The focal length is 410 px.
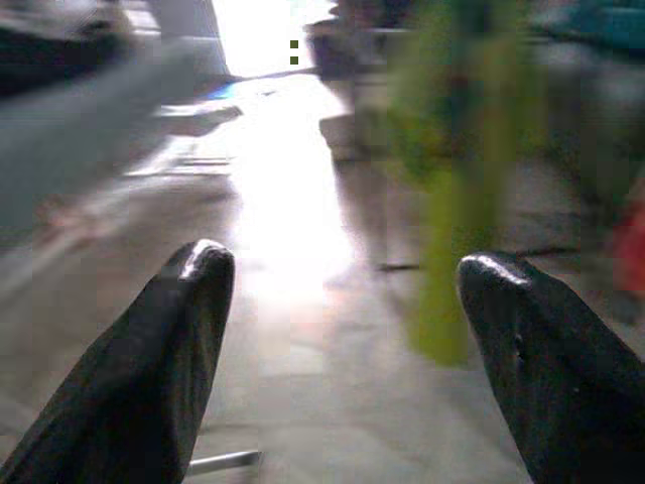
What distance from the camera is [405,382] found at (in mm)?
876

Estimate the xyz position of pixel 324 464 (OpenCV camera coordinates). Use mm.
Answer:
(-2, 424, 784)

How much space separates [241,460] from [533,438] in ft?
2.763

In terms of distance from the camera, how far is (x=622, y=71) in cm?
91.2

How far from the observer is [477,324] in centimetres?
9.6

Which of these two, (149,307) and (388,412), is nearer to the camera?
(149,307)

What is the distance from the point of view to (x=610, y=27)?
946 millimetres

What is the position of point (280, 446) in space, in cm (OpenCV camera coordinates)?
(-8.7, 40.0, 80.7)

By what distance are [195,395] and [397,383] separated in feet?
2.844

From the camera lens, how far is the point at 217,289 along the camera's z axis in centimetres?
8.8

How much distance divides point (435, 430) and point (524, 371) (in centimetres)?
83.4

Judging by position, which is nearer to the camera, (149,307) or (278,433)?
(149,307)

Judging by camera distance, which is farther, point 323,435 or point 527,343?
point 323,435

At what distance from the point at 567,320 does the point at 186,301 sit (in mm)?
62

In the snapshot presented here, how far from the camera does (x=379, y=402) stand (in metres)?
0.849

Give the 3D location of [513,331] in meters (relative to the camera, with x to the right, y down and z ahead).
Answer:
(0.035, 0.017, 0.077)

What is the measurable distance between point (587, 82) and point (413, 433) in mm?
939

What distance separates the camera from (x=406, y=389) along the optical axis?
865 mm

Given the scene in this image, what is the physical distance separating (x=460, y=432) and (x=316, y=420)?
0.930ft

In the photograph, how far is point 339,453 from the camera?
79.4cm

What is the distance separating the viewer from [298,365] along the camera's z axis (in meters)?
0.932
